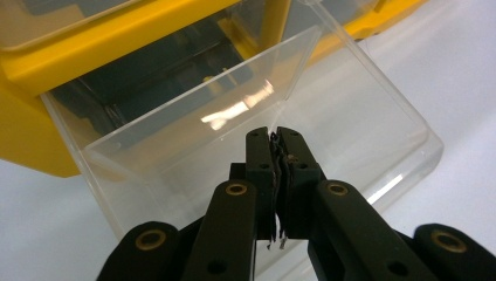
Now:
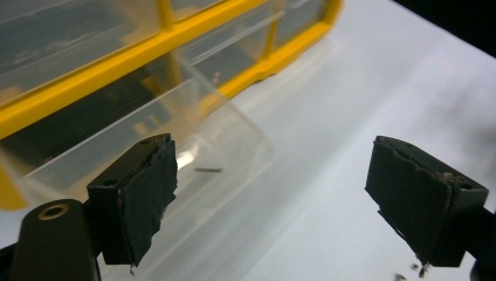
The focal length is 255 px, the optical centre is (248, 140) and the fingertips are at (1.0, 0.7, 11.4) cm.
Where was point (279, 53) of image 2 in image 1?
[394, 4]
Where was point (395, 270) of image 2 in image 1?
out of view
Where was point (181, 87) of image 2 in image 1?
[298, 38]
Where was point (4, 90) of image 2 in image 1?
[62, 9]
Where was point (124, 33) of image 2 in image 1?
out of view
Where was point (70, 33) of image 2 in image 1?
out of view
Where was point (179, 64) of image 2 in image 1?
[291, 3]
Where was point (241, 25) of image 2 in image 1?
out of view
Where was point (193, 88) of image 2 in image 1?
[312, 39]
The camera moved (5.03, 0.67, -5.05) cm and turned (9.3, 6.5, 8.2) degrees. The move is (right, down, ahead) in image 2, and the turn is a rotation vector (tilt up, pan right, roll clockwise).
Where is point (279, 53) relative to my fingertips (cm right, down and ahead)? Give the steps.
In image 1: (394, 4)
Lens distortion: small
Corrected for the turn = (394, 4) rotated by (-9.3, -6.5, -8.2) degrees = (334, 44)
Disparity in x = 334 - 279 = 55 px
Pixels from centre = 334 - 248 = 86 px
Depth = (focal length * move right - pixels from centre * move ahead) / disparity = (255 * 5.03 - 86 * (-5.05)) / 55 = (1282.65 - (-434.3)) / 55 = 1716.95 / 55 = 31.2 cm
Right of the camera = (x - centre x) * depth / focal length = (279 - 248) * 31.2 / 255 = 3.8 cm
Down from the camera = (y - centre y) * depth / focal length = (53 - 140) * 31.2 / 255 = -10.6 cm
Offset = (right, down, depth) - fingertips = (3.8, -10.6, 31.2) - (1.0, 0.7, 11.4) = (2.8, -11.3, 19.8) cm
Is that point where the fingertips would close? no
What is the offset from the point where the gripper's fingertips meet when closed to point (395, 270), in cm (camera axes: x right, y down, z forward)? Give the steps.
In image 1: out of view, so can't triangulate
Depth ≈ 22.7 cm
Right of the camera ≈ 13.3 cm
Down from the camera ≈ 11.7 cm
Offset = (right, down, depth) - fingertips = (13.3, 11.7, 22.7) - (1.0, 0.7, 11.4) = (12.3, 11.0, 11.3) cm
Is that point where the fingertips would close? no
